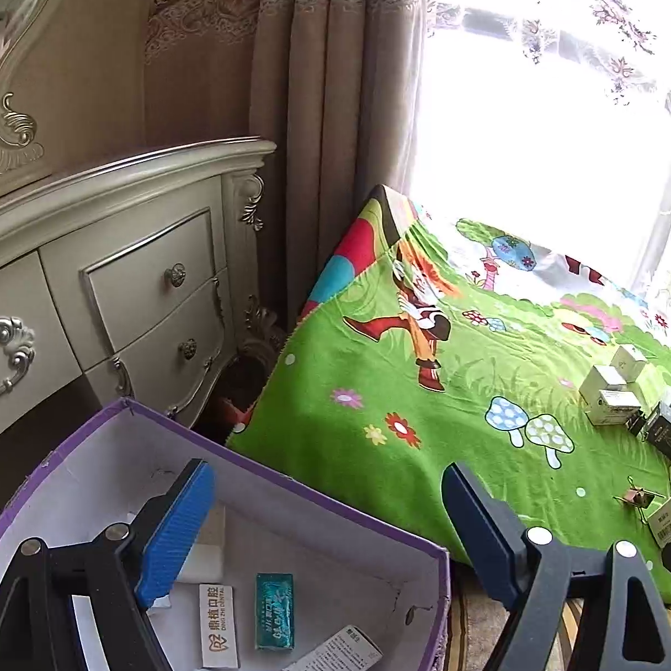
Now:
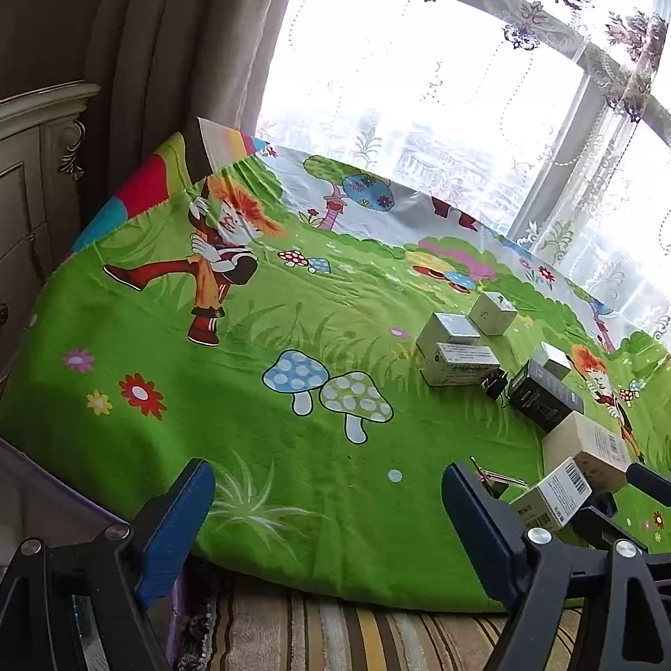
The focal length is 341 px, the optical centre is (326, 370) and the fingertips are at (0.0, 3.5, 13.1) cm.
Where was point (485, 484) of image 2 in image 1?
[638, 497]
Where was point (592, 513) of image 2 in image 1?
out of view
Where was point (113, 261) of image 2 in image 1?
[349, 313]
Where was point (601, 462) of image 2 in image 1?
out of view
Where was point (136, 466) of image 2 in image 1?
[409, 487]
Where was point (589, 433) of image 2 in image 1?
out of view
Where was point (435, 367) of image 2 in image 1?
[598, 409]
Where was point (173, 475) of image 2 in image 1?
[439, 492]
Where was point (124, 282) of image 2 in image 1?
[362, 333]
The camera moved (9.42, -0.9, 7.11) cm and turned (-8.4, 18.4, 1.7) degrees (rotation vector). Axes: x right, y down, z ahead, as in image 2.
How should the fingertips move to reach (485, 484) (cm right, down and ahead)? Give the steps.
Match in image 1: (638, 497)
Lens distortion: too large to triangulate
Depth ≈ 21.2 cm
Right of the camera ≈ 11.2 cm
Down from the camera ≈ 8.1 cm
From the fingertips = (right, down, depth) - fingertips = (11.2, 8.1, 21.2) - (0.0, 3.5, 13.1) = (11.2, 4.6, 8.1) cm
Between the fingers? no
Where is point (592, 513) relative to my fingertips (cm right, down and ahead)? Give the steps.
Match in image 1: out of view, so can't triangulate
Depth ≈ 13.5 cm
Right of the camera ≈ 14.9 cm
Down from the camera ≈ 8.1 cm
From the fingertips = (right, down, depth) - fingertips = (14.9, 8.1, 13.5) - (0.0, 3.5, 13.1) = (14.9, 4.6, 0.4) cm
Between the fingers? no
